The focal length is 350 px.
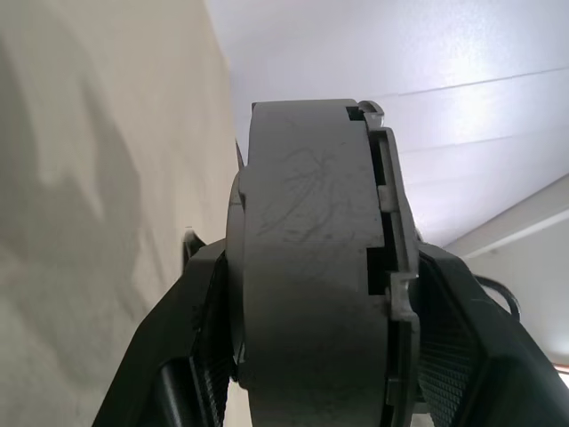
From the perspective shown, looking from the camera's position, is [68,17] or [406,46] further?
[406,46]

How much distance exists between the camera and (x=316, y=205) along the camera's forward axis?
7.6 centimetres

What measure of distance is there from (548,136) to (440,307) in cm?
103.0

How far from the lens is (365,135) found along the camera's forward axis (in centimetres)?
8.7

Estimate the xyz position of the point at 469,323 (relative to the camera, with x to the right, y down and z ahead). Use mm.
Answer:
(33, 19, 62)

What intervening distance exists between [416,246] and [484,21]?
0.716m

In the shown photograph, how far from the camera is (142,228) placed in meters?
0.216

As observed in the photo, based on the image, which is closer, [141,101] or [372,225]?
[372,225]

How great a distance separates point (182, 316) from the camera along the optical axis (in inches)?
2.65

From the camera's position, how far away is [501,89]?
75.6 centimetres

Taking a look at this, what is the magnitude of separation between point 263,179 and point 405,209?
0.032m

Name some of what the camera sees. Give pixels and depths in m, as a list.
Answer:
- motor housing [307,268]: 0.071 m

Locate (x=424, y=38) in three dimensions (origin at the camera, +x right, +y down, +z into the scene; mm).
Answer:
(255, -321, 631)

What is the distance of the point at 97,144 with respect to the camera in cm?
18.0

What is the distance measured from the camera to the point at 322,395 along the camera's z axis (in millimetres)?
72

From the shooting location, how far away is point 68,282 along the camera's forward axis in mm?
140

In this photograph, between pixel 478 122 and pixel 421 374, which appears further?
pixel 478 122

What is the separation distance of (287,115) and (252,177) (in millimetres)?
24
